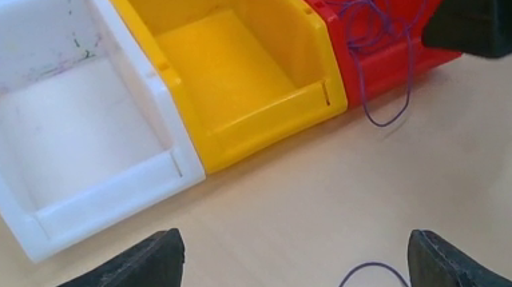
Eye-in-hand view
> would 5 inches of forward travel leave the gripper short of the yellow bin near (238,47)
yes
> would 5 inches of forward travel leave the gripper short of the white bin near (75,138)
yes
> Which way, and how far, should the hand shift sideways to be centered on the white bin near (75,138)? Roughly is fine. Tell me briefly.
About 7 inches left, I think.
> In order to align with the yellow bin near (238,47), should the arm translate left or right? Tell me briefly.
Hmm, left.
